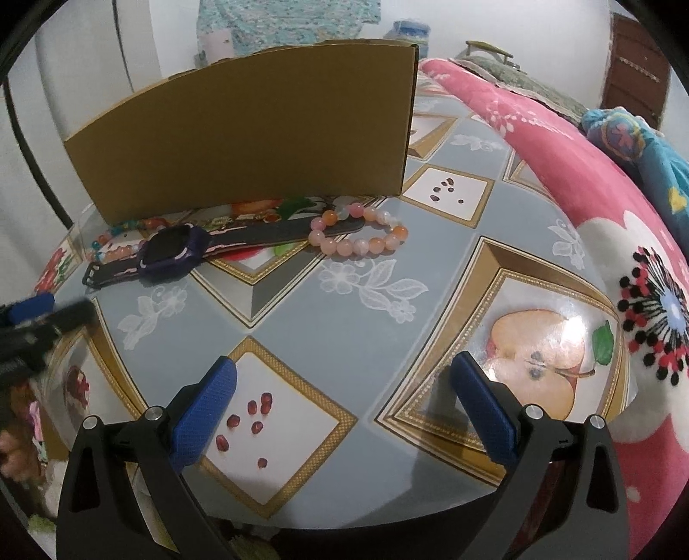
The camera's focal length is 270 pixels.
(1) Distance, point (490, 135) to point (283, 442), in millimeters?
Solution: Looks like 347 mm.
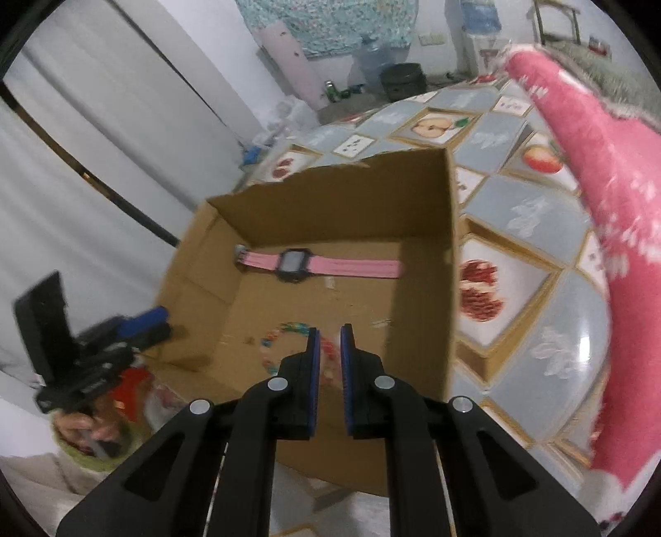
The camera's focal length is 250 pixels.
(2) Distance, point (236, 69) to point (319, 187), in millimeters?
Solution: Looks like 1683 mm.
